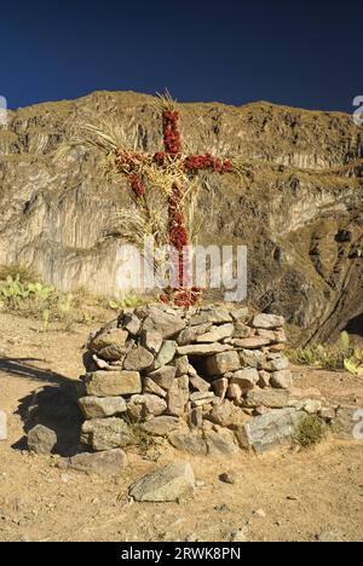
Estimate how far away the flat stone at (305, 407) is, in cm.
736.5
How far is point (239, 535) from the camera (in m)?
4.871
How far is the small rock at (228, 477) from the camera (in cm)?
614.6
